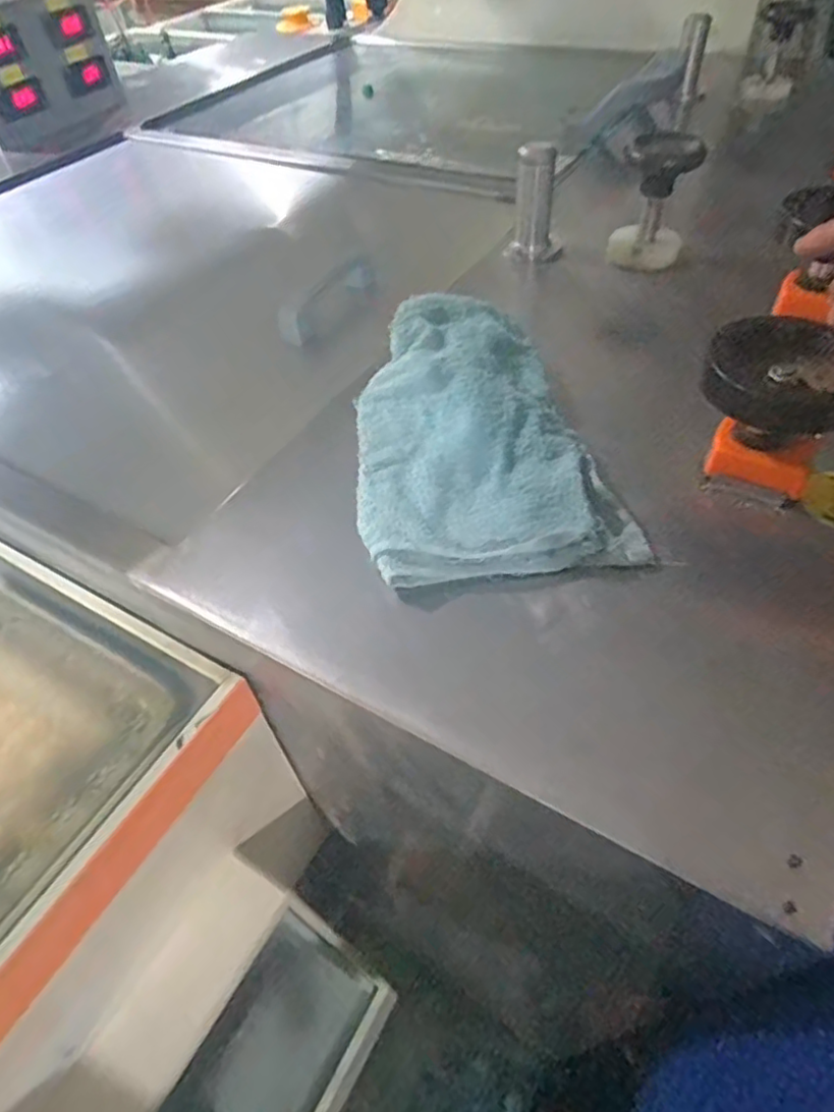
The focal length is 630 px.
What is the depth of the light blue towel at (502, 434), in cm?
50.5
